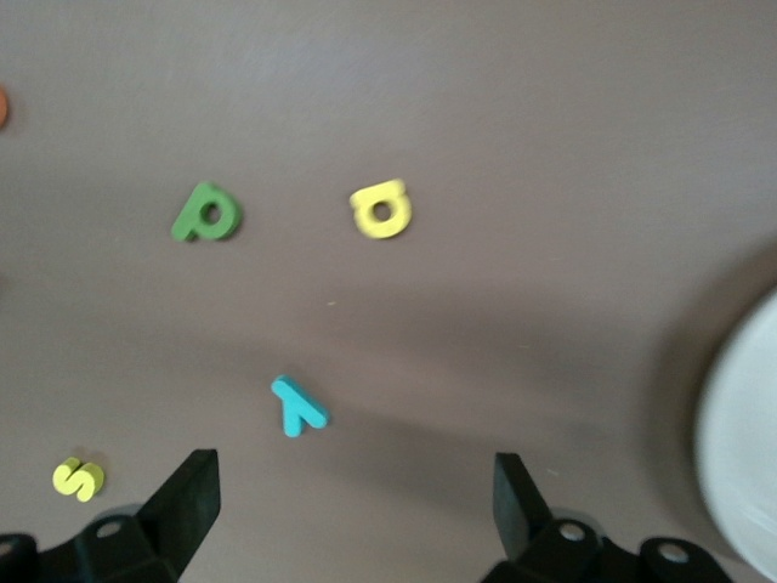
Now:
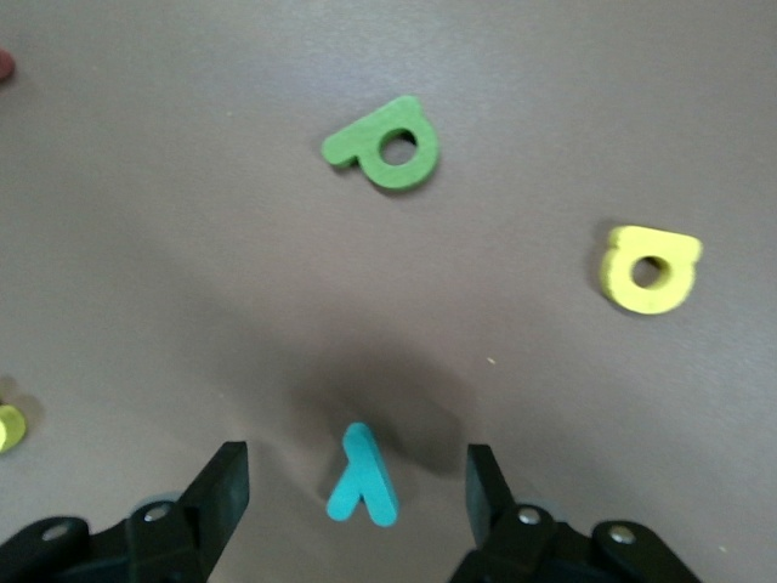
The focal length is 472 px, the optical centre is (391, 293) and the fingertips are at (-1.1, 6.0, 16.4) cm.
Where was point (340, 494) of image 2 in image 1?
[288, 421]
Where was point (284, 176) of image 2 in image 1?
[163, 258]
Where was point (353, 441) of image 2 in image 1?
[279, 387]
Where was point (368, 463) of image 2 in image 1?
[292, 395]
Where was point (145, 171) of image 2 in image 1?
[91, 293]
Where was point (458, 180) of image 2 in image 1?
[256, 212]
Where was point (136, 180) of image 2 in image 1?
[89, 300]
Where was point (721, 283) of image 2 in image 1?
[427, 195]
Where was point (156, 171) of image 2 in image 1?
[96, 290]
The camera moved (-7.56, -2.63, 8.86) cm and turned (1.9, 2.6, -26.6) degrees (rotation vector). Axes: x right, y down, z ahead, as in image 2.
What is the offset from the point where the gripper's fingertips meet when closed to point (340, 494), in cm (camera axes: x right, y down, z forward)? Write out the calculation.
Same point in image 1: (288, 421)
Lens distortion: small
Corrected for the turn = (288, 421) rotated by (-1.9, -2.6, 26.6) degrees = (214, 373)
Shift in x = 214 − 340 = -126 px
Pixels from centre = 214 − 391 = -177 px
Depth = (focal length × move right − pixels from centre × move ahead) / shift = (472 × (-7.56) − (-177) × 8.86) / (-126) = (-3568.32 − (-1568.22)) / (-126) = -2000.1 / (-126) = 15.9 cm
Right of the camera = (x − centre x) × depth / focal length = (340 − 391) × 15.9 / 472 = -1.7 cm
Down from the camera = (y − centre y) × depth / focal length = (494 − 293) × 15.9 / 472 = 6.8 cm
From the fingertips = (right, down, depth) − fingertips = (-1.7, 6.8, 15.9) − (-1.1, 6.0, 16.4) = (-0.6, 0.8, -0.5) cm
Is that point where the fingertips would close? yes
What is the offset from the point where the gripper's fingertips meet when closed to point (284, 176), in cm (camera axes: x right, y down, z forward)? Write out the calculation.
Same point in image 1: (163, 258)
Lens distortion: small
Corrected for the turn = (163, 258) rotated by (-1.9, -2.6, 26.6) degrees = (175, 168)
Shift in x = 175 − 284 = -109 px
Pixels from centre = 175 − 391 = -216 px
Depth = (focal length × move right − pixels from centre × move ahead) / shift = (472 × (-7.56) − (-216) × 8.86) / (-109) = (-3568.32 − (-1913.76)) / (-109) = -1654.56 / (-109) = 15.2 cm
Right of the camera = (x − centre x) × depth / focal length = (284 − 391) × 15.2 / 472 = -3.4 cm
Down from the camera = (y − centre y) × depth / focal length = (176 − 293) × 15.2 / 472 = -3.8 cm
From the fingertips = (right, down, depth) − fingertips = (-3.4, -3.8, 15.2) − (-1.1, 6.0, 16.4) = (-2.3, -9.8, -1.2) cm
Is that point where the fingertips would close? no
